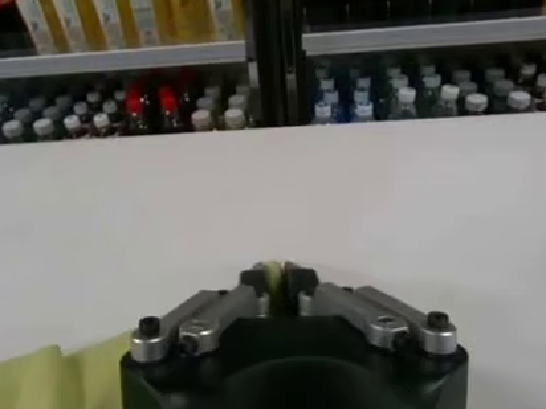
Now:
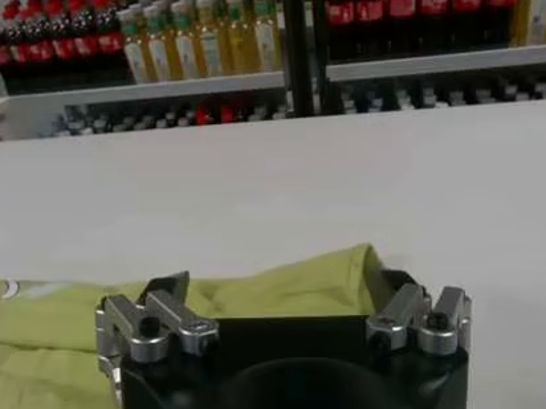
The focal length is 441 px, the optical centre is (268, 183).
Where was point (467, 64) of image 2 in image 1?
[489, 35]
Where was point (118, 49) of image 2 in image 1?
[7, 3]
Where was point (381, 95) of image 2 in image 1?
[367, 73]
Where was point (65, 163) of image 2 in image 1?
out of view
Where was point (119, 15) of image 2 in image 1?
out of view
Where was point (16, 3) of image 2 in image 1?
out of view
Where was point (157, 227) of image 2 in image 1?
out of view
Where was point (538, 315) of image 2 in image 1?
out of view
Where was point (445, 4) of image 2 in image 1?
out of view
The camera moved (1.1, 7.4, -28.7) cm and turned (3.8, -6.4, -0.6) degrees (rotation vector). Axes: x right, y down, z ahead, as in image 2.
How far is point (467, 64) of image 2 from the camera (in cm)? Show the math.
In image 1: (489, 35)
Lens distortion: small
Without the rotation = (489, 35) rotated by (-3.8, 6.4, 0.6) degrees = (551, 61)
Parallax in x = 551 - 467 = 84 px
Pixels from centre = 551 - 268 = 283 px
Depth = (focal length * move right - pixels from centre * move ahead) / parallax = (441 * 1.1 - 283 * (-28.7)) / 84 = (485.1 - (-8122.1)) / 84 = 8607.2 / 84 = 102.5 cm
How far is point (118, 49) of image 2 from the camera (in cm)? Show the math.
In image 1: (7, 3)
Lens distortion: small
Without the rotation = (7, 3) rotated by (-3.8, 6.4, 0.6) degrees = (76, 43)
Parallax in x = 76 - 118 = -42 px
Pixels from centre = 76 - 268 = -192 px
Depth = (focal length * move right - pixels from centre * move ahead) / parallax = (441 * 1.1 - (-192) * (-28.7)) / (-42) = (485.1 - 5510.4) / (-42) = -5025.3 / (-42) = 119.7 cm
